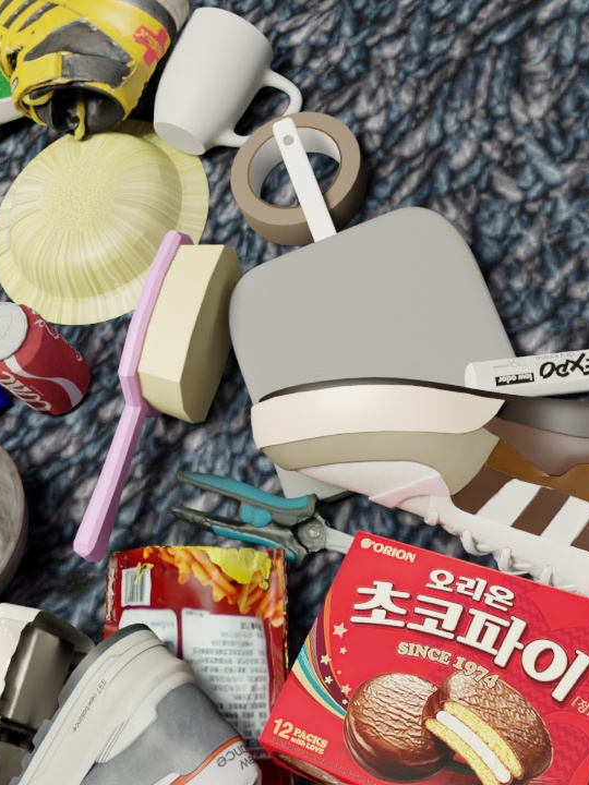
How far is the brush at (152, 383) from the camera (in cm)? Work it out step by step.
Edge pixels: (185, 233), (92, 563)
Physical size parallel to the image plane ≈ 22.6 cm
Apparent size = √((185 - 92)² + (563 - 233)²) = 343 px
Focal length ≈ 1000 px
Distance from the camera = focal length · physical size / apparent size = 1000 · 22.6 / 343 = 65.9 cm
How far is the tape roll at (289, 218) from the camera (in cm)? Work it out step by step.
Edge pixels: (230, 178), (367, 178)
Physical size parallel to the image plane ≈ 9.8 cm
Apparent size = 367 - 230 = 137 px
Distance from the camera = focal length · physical size / apparent size = 1000 · 9.8 / 137 = 71.5 cm
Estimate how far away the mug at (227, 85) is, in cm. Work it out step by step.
Edge pixels: (154, 99), (301, 99)
Physical size parallel to the image plane ≈ 11.1 cm
Apparent size = 301 - 154 = 147 px
Distance from the camera = focal length · physical size / apparent size = 1000 · 11.1 / 147 = 75.5 cm
